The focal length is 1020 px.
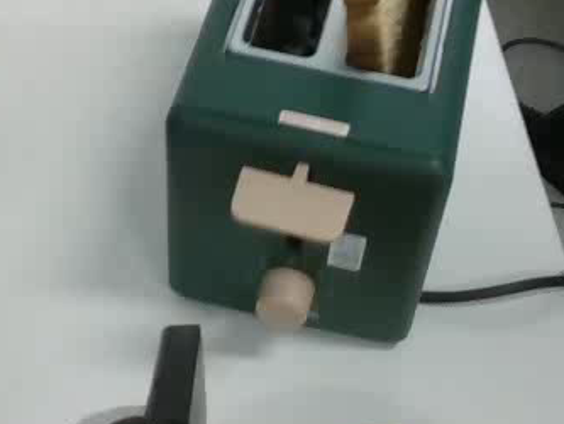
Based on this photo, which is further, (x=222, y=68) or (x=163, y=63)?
(x=163, y=63)

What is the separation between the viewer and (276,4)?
0.565 m

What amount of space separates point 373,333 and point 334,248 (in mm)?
79

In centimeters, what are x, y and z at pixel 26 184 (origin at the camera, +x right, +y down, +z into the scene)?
(-15.2, -1.7, 60.6)

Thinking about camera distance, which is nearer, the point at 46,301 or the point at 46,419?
the point at 46,419

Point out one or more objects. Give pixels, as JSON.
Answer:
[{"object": "toaster", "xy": [304, 248]}]

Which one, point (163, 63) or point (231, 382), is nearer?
point (231, 382)

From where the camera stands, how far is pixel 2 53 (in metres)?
0.667

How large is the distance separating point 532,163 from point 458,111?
0.205m

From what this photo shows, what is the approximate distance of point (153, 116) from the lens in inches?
25.35

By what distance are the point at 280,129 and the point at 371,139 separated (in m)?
0.039

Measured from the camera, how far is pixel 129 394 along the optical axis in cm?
53.2

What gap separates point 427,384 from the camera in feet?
1.793

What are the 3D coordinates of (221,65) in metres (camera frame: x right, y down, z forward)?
(-0.027, -0.065, 0.454)

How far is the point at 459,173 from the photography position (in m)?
0.635

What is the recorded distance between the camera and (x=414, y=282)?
49.8cm

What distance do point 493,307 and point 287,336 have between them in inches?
4.64

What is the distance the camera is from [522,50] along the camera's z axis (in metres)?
1.483
